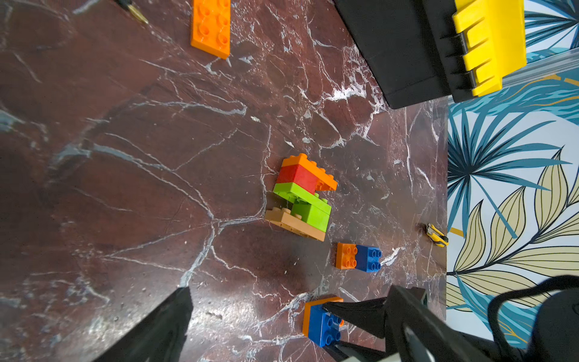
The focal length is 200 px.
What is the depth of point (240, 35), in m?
0.21
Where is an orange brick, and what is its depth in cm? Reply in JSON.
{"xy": [218, 25], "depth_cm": 18.1}
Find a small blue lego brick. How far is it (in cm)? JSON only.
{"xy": [368, 255], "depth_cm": 28.5}
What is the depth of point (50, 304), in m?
0.12
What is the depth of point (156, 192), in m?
0.15
